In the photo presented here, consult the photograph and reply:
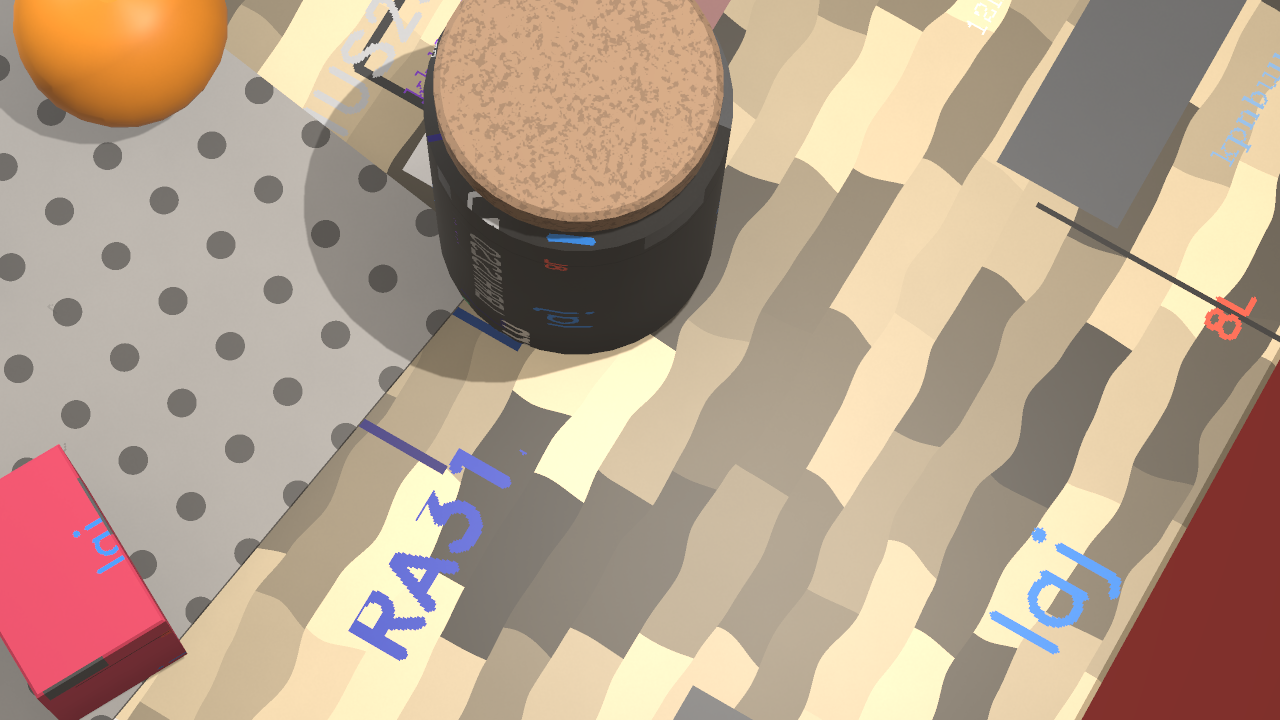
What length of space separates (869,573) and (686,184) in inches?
6.91

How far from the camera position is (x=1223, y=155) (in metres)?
1.138

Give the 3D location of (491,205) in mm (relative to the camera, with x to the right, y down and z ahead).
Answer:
(-42, -44, 988)

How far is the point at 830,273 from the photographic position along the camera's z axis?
1126mm

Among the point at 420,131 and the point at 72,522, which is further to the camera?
the point at 420,131

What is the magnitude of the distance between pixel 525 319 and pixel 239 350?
0.099 metres

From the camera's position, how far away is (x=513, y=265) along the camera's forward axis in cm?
102.0

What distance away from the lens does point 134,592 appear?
1.029 metres

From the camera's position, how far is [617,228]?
98.7 cm

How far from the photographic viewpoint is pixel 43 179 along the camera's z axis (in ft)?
3.691

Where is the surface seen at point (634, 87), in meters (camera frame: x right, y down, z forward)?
(-0.002, -0.076, 0.980)

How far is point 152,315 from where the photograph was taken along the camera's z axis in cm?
111.5

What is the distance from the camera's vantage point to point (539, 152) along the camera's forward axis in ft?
3.199

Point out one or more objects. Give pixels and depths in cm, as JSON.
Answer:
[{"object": "jar", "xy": [577, 163], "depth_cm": 97.5}]

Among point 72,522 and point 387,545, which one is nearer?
point 72,522

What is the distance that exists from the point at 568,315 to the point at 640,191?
96mm

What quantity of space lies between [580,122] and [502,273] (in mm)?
75

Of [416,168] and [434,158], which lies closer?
[434,158]
